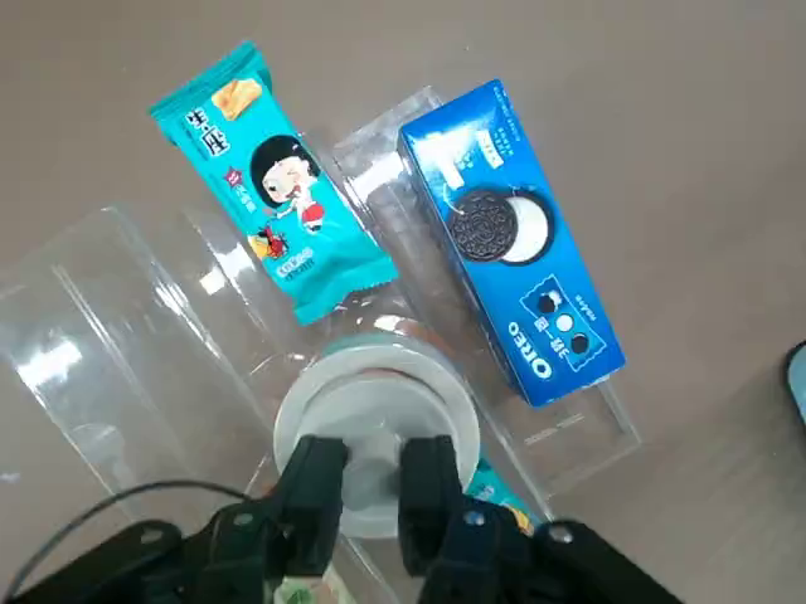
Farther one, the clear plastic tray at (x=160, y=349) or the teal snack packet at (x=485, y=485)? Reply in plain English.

As for the clear plastic tray at (x=160, y=349) and the teal snack packet at (x=485, y=485), the farther away is the clear plastic tray.

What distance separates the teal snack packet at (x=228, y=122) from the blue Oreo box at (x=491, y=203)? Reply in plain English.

Measured in 3D, the distance from the teal snack packet at (x=228, y=122) to the blue Oreo box at (x=491, y=203) is 13.6 cm.

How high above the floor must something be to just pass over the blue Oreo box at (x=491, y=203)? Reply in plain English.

Measured up from the floor, the highest point of the blue Oreo box at (x=491, y=203) is at 8.5 cm.

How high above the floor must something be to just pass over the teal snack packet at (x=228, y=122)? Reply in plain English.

Measured up from the floor, the highest point of the teal snack packet at (x=228, y=122) is at 12.6 cm.

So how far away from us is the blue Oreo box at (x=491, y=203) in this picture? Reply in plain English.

The blue Oreo box at (x=491, y=203) lies at roughly 26.3 cm from the camera.

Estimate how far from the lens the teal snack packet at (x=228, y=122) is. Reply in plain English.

The camera is separated from the teal snack packet at (x=228, y=122) by 21.5 cm.

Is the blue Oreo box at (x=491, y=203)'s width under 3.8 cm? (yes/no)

No

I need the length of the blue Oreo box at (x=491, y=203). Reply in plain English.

Based on the photo, the length of the blue Oreo box at (x=491, y=203) is estimated at 17.3 cm.

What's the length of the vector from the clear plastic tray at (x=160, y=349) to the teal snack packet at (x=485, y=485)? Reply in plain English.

Between the clear plastic tray at (x=160, y=349) and the teal snack packet at (x=485, y=485), the distance is 24.9 cm.

